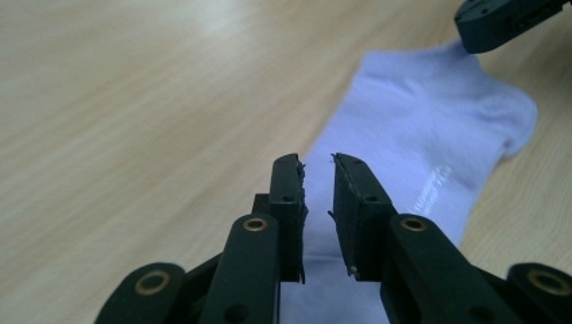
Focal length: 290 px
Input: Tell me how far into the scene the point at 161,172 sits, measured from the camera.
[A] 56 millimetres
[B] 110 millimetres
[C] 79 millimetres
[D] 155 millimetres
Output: [D] 155 millimetres
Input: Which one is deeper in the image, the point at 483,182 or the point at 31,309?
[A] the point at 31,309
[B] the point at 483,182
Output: [B] the point at 483,182
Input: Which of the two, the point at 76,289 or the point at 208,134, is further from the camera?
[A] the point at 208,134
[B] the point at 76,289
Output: [A] the point at 208,134
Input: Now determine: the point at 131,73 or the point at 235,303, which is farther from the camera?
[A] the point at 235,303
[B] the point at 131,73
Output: [B] the point at 131,73
